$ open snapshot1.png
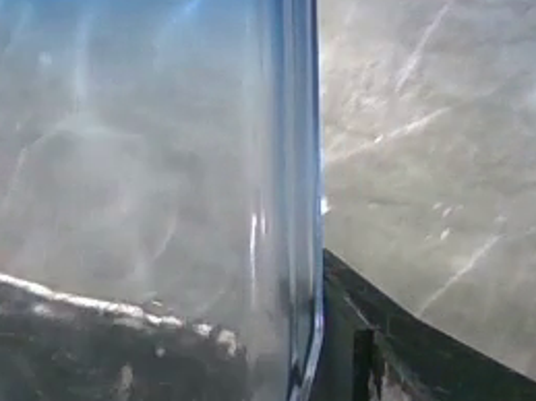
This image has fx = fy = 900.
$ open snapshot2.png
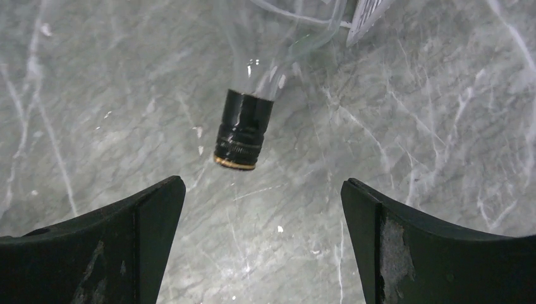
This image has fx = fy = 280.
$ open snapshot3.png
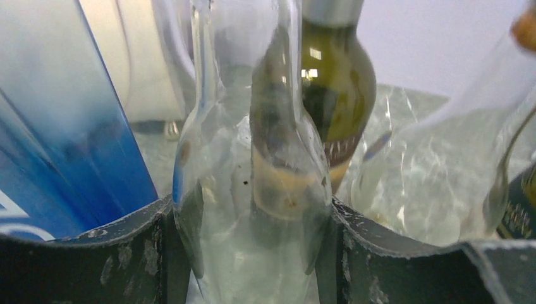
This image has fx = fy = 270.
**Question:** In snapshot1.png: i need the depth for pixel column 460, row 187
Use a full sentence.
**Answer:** The distance between the camera and pixel column 460, row 187 comes out to 27.2cm.

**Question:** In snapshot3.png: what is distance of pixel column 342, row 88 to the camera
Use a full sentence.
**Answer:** Pixel column 342, row 88 is at a depth of 14.2cm.

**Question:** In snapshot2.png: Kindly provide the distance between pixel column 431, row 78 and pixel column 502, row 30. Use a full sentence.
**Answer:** In the real scene, pixel column 431, row 78 and pixel column 502, row 30 are separated by 5.7cm, point to point.

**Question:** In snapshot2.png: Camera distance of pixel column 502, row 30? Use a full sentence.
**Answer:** The distance from the camera to pixel column 502, row 30 is 19.5cm.

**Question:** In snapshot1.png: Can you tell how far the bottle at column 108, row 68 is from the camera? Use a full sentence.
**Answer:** The z-distance from the camera to the bottle at column 108, row 68 is 11.3cm.

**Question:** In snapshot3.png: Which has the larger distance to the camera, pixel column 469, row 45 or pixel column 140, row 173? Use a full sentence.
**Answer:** Ranking pixel column 469, row 45 and pixel column 140, row 173 by depth, the farther comes out as pixel column 469, row 45.

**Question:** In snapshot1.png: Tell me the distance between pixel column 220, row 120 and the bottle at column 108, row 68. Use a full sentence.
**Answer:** distance from pixel column 220, row 120 to the bottle at column 108, row 68 is roughly 1.6cm

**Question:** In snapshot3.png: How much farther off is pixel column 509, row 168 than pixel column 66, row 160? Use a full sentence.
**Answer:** Pixel column 509, row 168 is farther from the camera than pixel column 66, row 160 by 28.6cm.

